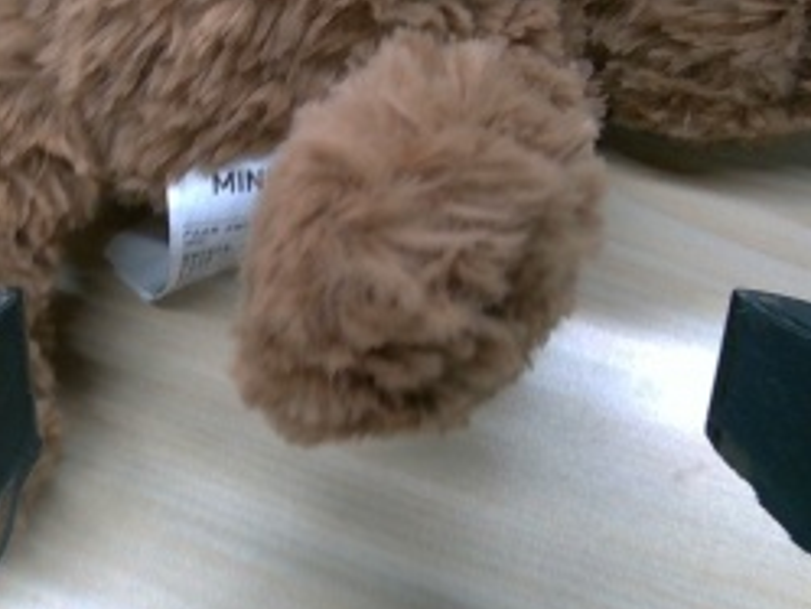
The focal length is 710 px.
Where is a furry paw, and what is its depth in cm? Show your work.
Position in the image: (418, 239)
Endpoints: (407, 426), (438, 43)
Size in the image = √((438 - 407)² + (426 - 43)²) = 384 px
Actual size ≈ 5.3 cm
Depth = focal length · actual size / size in the image = 710 · 5.3 / 384 = 9.8 cm
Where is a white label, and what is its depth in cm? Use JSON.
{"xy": [213, 216], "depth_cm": 15.6}
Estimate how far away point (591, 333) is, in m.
0.163
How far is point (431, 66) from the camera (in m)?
0.095
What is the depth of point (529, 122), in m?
0.088
